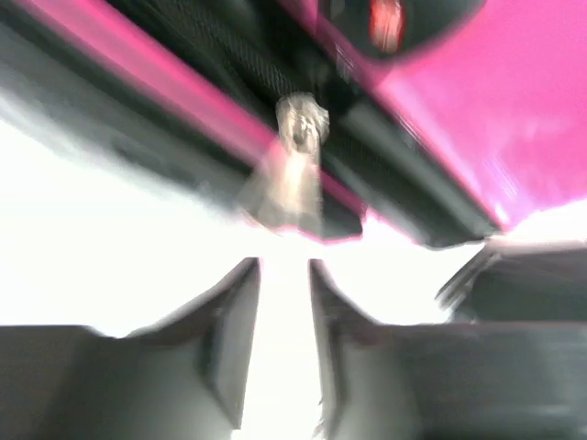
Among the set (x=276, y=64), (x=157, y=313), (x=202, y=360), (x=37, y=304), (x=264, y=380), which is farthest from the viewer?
(x=264, y=380)

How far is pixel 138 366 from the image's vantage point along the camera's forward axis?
4.5 cm

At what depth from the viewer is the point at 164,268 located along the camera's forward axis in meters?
0.20

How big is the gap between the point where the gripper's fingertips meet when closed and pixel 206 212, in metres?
0.09

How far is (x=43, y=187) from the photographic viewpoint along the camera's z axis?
0.16 m

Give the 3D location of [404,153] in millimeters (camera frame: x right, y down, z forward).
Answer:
(46, -30, 151)

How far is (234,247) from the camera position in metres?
0.23

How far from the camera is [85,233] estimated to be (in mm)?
171

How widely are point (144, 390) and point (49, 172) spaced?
0.16 metres

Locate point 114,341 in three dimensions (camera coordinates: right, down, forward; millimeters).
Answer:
(-20, 13, 40)

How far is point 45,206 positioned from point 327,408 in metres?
0.16

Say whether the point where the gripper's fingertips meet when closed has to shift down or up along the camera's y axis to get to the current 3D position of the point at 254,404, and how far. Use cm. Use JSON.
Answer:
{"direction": "down", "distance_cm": 9.6}

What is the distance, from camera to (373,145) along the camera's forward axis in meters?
0.15

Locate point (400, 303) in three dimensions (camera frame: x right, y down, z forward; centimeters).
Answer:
(11.0, 8.3, 38.0)

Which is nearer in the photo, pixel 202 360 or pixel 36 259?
pixel 202 360

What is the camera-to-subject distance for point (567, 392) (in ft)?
0.10

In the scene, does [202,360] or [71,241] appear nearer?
[202,360]

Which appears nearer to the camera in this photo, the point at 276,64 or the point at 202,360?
the point at 202,360

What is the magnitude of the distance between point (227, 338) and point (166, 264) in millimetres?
126

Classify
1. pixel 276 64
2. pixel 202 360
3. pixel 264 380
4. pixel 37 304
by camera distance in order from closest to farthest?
pixel 202 360
pixel 276 64
pixel 37 304
pixel 264 380

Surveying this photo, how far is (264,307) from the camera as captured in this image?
24.3cm

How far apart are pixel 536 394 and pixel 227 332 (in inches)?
2.67

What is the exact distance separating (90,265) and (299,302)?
147mm

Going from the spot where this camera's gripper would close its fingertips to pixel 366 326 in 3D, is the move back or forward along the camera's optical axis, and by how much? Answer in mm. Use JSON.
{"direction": "back", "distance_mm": 76}

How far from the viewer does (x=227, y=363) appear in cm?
8.5

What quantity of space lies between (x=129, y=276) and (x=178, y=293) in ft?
0.09

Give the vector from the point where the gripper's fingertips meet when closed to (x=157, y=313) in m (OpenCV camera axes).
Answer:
(-0.068, 0.031, 0.040)
